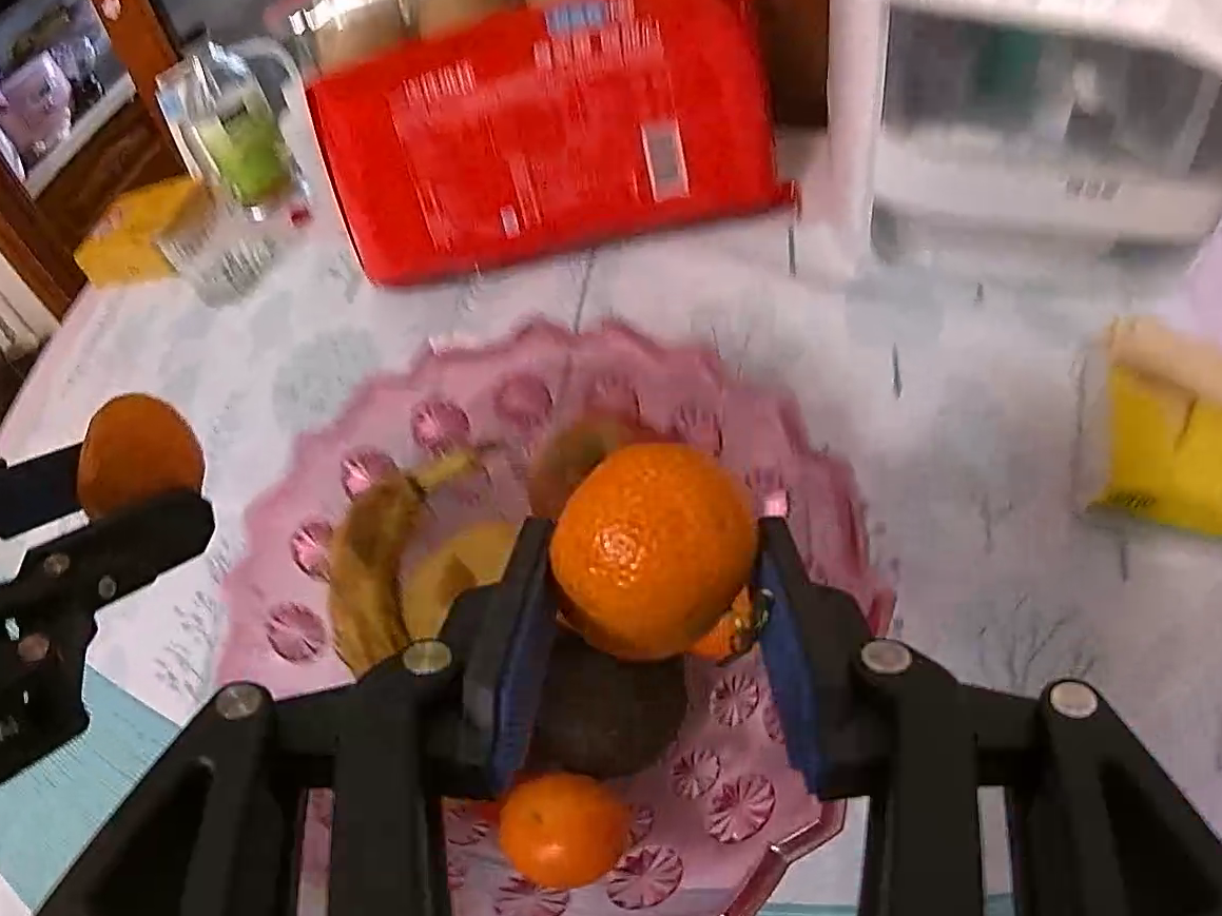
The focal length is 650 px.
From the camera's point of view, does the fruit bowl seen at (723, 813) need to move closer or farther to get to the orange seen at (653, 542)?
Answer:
closer
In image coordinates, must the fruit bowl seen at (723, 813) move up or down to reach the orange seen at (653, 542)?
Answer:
up
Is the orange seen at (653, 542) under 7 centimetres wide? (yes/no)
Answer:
yes
